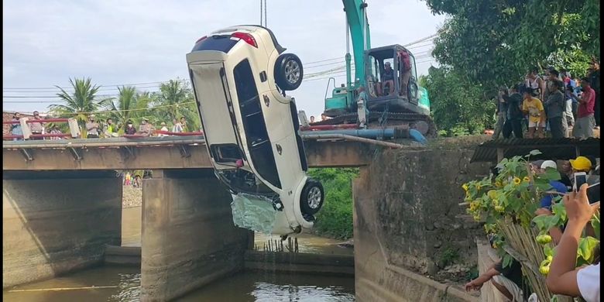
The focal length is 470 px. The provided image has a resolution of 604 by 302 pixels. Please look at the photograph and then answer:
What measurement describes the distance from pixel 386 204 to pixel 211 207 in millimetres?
7185

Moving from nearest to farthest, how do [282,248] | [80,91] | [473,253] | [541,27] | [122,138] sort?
[541,27] < [473,253] < [122,138] < [282,248] < [80,91]

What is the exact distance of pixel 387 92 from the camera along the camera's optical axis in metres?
13.5

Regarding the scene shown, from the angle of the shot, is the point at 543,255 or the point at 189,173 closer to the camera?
the point at 543,255

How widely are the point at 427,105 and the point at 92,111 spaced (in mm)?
26384

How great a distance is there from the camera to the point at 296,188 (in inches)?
411

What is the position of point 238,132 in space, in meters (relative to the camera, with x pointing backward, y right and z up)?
(-9.47, -1.30, 0.39)

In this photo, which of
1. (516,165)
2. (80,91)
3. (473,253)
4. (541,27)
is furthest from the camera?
(80,91)

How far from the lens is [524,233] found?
345 centimetres

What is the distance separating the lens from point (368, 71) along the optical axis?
543 inches

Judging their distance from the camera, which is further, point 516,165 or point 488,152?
point 488,152

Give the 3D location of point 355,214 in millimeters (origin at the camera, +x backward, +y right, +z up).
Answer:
(-12531, 1426, -1717)

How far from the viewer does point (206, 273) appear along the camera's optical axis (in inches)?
614

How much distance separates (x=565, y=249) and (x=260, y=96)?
26.2 feet

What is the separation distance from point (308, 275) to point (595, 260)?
49.0ft

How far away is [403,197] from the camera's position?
10531mm

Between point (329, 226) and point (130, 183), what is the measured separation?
23.1m

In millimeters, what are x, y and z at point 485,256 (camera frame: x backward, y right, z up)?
(-6324, 2494, -1434)

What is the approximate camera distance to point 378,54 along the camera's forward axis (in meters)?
13.6

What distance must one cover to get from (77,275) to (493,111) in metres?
18.5

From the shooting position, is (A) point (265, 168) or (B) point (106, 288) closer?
(A) point (265, 168)

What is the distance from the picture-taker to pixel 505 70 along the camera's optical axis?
936cm

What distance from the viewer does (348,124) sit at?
13.9 meters
